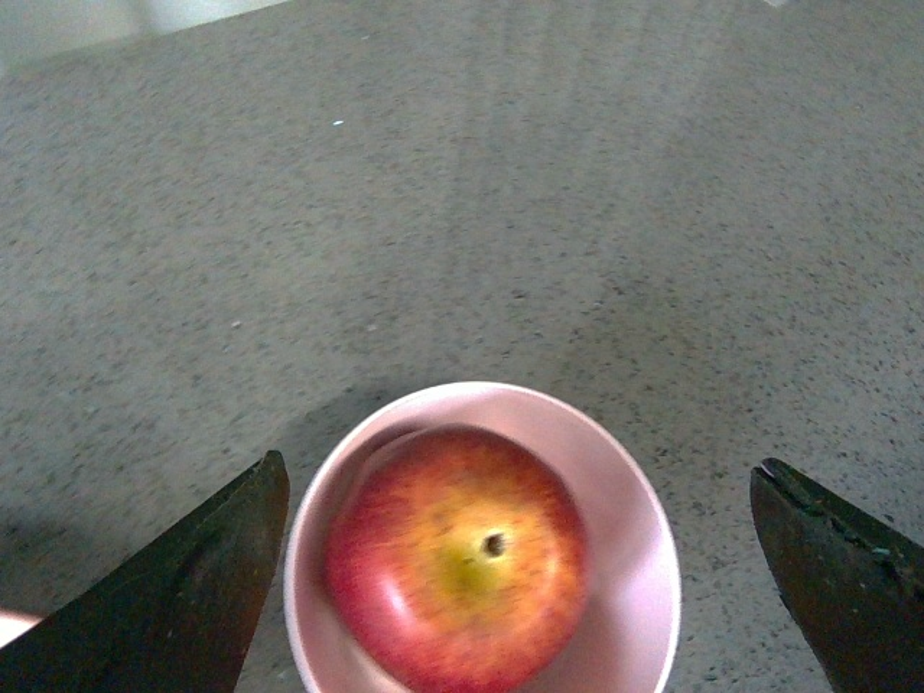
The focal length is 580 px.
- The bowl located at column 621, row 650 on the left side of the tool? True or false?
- false
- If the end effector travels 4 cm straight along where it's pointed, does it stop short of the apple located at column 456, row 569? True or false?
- false
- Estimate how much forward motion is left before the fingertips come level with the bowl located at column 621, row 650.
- The forward offset of the bowl located at column 621, row 650 from the gripper's fingertips along the gripper's axis is 0.028 m.
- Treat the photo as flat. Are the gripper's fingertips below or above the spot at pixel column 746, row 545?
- The gripper's fingertips appear above the spot at pixel column 746, row 545 in the photo.
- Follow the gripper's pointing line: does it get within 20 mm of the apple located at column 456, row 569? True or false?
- false
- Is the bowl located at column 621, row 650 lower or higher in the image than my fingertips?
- The bowl located at column 621, row 650 is lower in the image.
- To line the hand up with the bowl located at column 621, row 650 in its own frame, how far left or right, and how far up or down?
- To line the gripper up with the bowl located at column 621, row 650 in its own frame, it should move 0.040 m right and 0.095 m down.
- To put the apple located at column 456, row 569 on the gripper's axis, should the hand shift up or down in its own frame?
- In gripper coordinates, pointing straight at the apple located at column 456, row 569 requires the gripper to move down.
